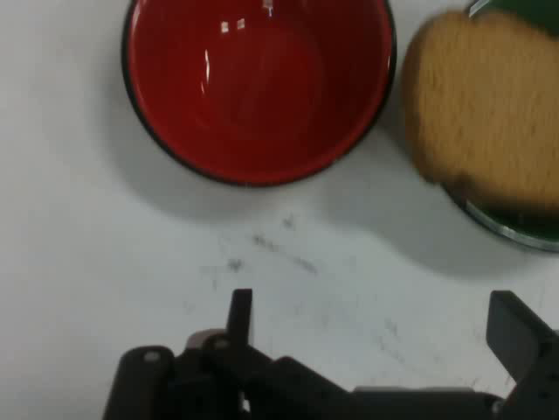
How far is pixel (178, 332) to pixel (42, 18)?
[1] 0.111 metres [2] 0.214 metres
2
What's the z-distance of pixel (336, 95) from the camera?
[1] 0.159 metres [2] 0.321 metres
2
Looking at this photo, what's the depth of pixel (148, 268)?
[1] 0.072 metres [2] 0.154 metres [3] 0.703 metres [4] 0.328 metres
4
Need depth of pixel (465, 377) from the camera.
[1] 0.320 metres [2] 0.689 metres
1
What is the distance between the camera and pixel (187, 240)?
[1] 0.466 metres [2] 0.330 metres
2
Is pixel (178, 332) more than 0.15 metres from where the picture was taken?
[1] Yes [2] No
1
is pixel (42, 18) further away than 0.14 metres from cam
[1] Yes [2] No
1
